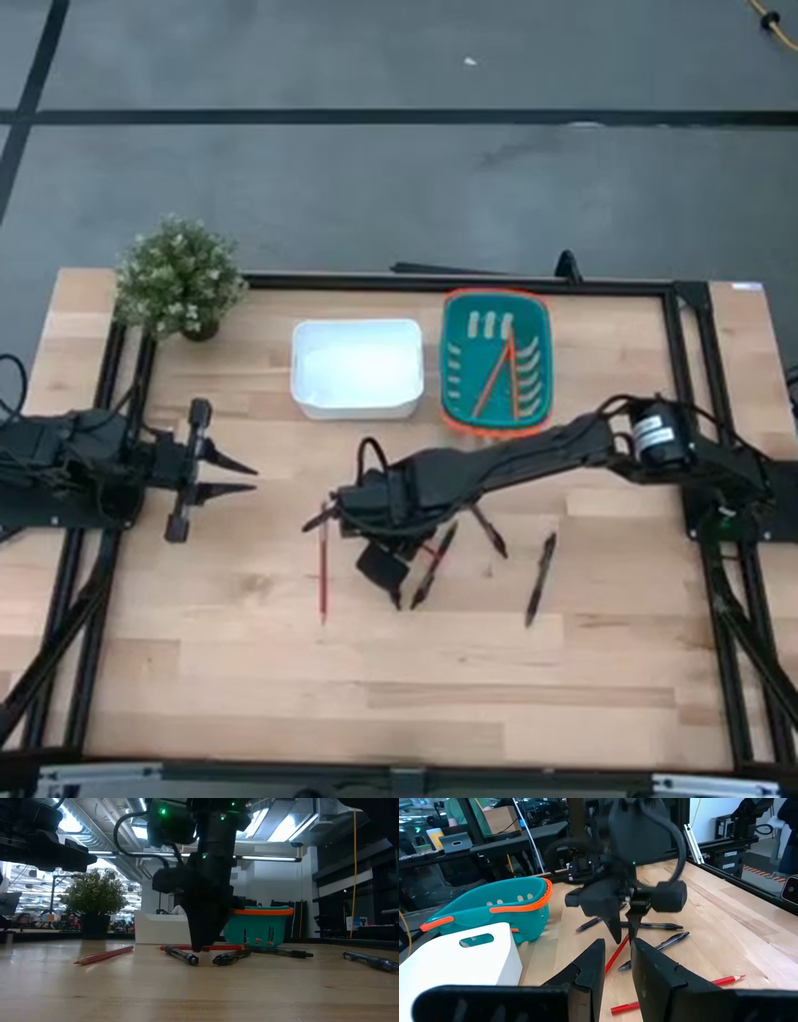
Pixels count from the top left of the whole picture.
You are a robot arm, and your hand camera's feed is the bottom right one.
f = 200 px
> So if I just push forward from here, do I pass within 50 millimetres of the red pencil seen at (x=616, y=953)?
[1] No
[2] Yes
1
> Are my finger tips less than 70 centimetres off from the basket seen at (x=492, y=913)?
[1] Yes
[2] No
1
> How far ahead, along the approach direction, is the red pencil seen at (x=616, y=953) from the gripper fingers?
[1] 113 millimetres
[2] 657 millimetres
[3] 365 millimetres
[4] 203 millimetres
4
